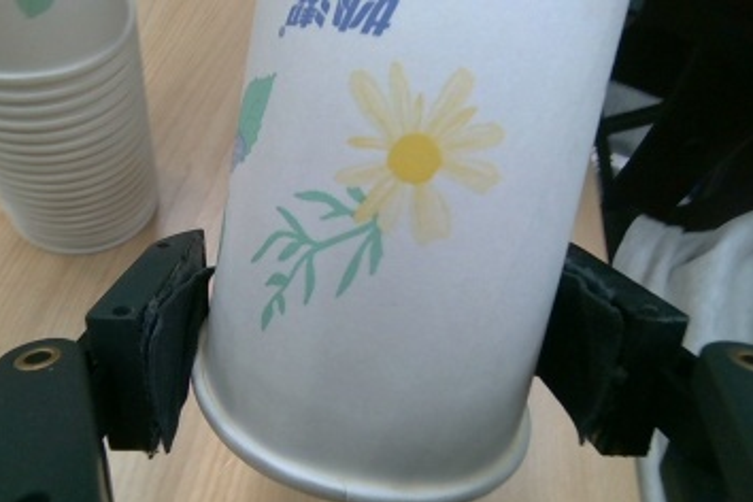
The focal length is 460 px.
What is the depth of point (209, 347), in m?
0.09
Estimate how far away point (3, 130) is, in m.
0.15
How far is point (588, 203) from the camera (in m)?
0.31
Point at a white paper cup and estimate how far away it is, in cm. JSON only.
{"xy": [422, 107], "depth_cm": 6.2}
